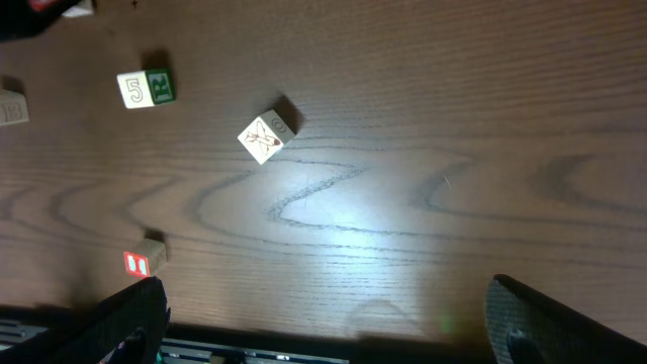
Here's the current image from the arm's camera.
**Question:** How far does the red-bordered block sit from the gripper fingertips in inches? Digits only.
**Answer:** 13.5

